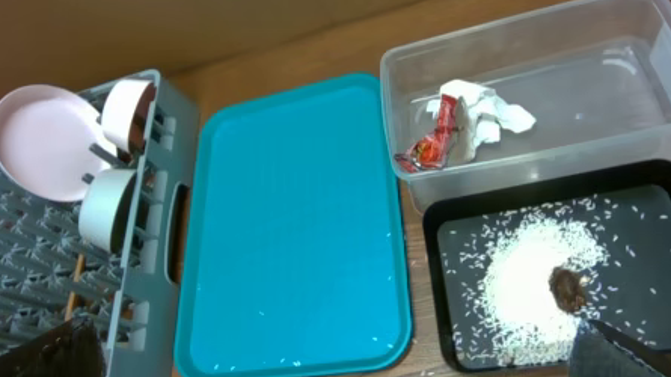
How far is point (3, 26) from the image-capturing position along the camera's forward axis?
2.522 feet

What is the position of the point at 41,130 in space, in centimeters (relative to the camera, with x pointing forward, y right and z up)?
(72.6, -44.2, 8.7)

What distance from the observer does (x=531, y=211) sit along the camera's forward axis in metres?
0.55

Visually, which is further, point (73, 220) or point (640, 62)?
point (73, 220)

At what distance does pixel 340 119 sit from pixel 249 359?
0.34 meters

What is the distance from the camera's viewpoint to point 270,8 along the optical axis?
75.6 cm

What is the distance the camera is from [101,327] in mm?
669

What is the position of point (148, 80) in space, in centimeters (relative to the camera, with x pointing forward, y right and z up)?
(73.4, -28.4, 16.4)

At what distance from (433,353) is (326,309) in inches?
5.24

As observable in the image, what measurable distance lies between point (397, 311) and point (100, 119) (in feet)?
1.78

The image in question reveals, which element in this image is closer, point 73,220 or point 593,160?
point 593,160

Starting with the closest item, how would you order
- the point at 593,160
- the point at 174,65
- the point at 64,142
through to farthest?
the point at 593,160, the point at 64,142, the point at 174,65

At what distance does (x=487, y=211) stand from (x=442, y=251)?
6.9 centimetres

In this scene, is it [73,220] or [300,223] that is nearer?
[300,223]

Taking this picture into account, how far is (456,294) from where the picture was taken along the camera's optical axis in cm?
54.3

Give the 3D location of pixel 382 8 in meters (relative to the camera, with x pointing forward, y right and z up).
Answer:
(0.766, 0.074, 0.287)

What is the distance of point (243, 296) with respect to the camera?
0.63 m

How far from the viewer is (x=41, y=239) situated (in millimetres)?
777

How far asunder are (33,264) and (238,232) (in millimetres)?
341

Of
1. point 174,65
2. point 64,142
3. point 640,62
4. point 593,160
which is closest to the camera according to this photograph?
point 593,160

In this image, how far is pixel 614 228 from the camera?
20.13 inches

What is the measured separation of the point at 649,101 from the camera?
557mm

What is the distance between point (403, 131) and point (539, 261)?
221 millimetres
